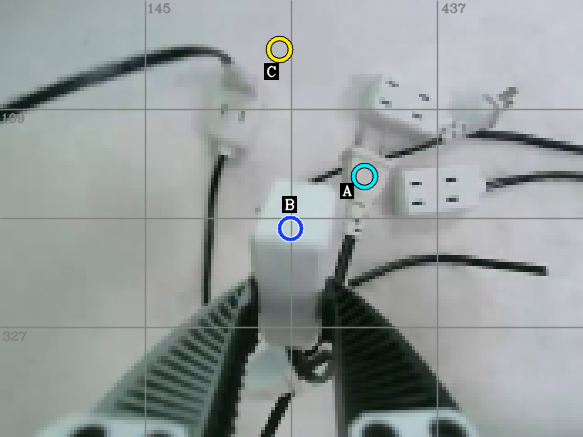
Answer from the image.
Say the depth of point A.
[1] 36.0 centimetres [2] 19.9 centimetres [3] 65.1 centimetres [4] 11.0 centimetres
2

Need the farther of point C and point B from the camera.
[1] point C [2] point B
1

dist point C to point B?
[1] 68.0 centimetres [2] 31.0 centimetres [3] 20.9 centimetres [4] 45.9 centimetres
3

